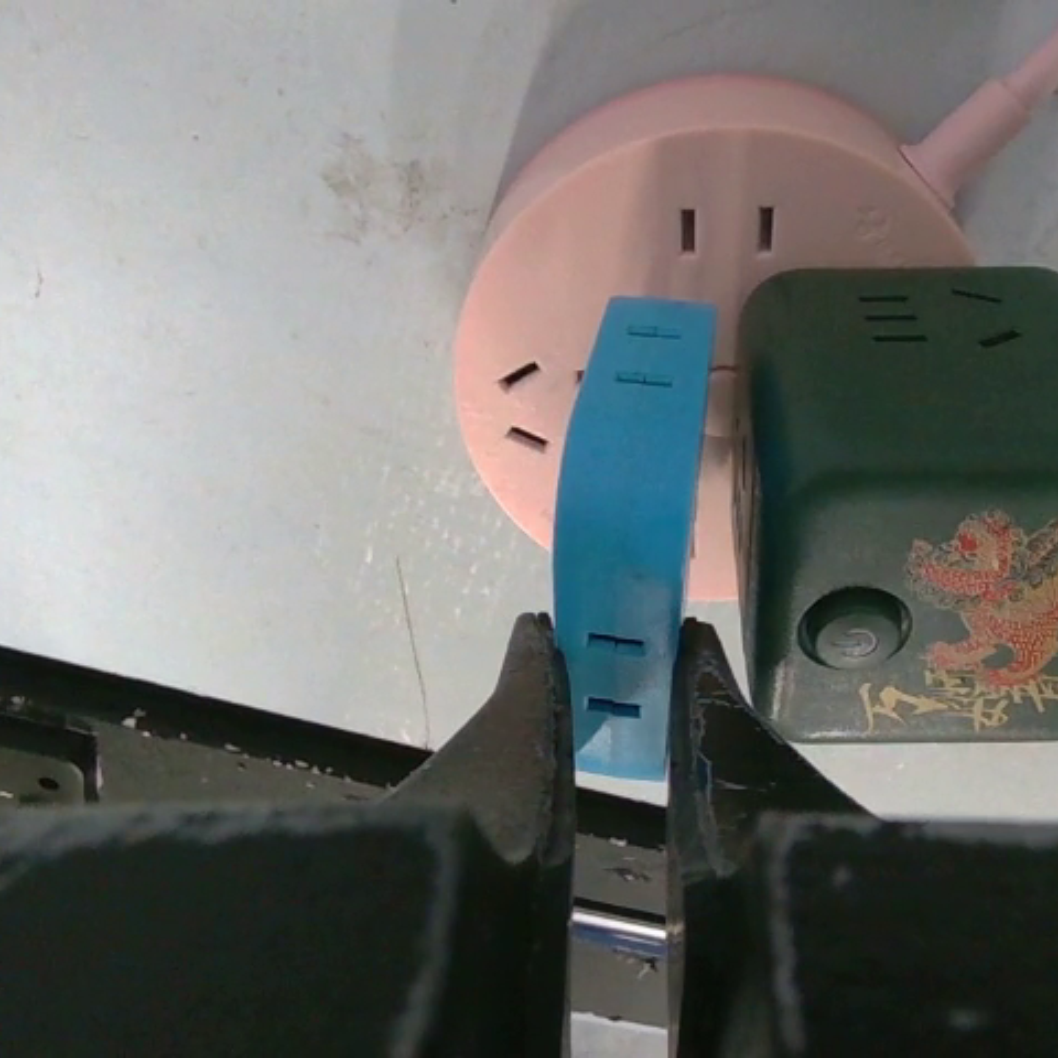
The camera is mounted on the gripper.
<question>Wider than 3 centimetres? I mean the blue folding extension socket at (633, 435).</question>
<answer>no</answer>
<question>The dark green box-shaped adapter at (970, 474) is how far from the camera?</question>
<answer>11.7 centimetres</answer>
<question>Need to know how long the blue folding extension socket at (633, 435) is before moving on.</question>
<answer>6.8 centimetres</answer>
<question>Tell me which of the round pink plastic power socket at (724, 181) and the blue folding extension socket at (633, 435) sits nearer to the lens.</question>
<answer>the blue folding extension socket</answer>
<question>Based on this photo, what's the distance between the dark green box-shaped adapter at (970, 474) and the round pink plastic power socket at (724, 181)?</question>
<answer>6.5 centimetres</answer>
